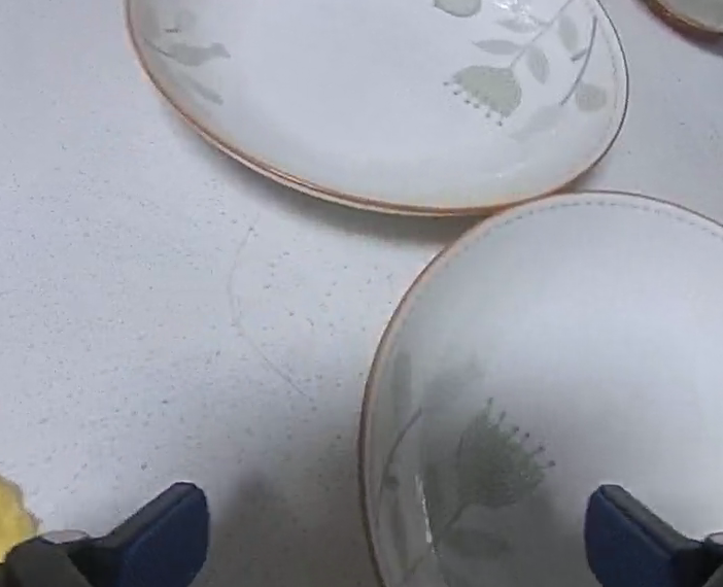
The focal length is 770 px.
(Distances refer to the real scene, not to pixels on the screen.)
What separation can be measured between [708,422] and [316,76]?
0.604 feet

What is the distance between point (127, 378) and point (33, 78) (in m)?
0.123

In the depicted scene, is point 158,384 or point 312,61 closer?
point 158,384

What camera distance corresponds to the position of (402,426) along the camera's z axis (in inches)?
7.79

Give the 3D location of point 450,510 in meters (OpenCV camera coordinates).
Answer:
(0.024, 0.059, 0.203)

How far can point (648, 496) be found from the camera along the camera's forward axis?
0.222 meters

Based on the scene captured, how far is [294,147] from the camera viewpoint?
0.254 meters

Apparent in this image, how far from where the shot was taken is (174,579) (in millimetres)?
123

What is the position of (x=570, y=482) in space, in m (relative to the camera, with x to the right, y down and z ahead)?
(0.061, 0.056, 0.218)

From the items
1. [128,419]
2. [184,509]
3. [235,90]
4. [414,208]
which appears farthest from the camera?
[235,90]

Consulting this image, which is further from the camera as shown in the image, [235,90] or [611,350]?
[235,90]

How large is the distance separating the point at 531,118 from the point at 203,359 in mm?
151

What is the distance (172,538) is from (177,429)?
8.6cm

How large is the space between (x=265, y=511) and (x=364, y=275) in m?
0.082

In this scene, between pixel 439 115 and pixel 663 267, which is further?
pixel 439 115

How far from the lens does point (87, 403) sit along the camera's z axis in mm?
206

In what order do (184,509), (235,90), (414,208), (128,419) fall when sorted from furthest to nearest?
(235,90) → (414,208) → (128,419) → (184,509)

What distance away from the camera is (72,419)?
203 millimetres

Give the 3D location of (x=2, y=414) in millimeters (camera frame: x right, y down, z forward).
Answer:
(-101, 33, 199)

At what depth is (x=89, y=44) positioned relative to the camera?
0.881 ft

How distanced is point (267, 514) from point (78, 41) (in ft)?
0.615

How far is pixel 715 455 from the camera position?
233mm

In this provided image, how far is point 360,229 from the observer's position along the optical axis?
0.831 feet
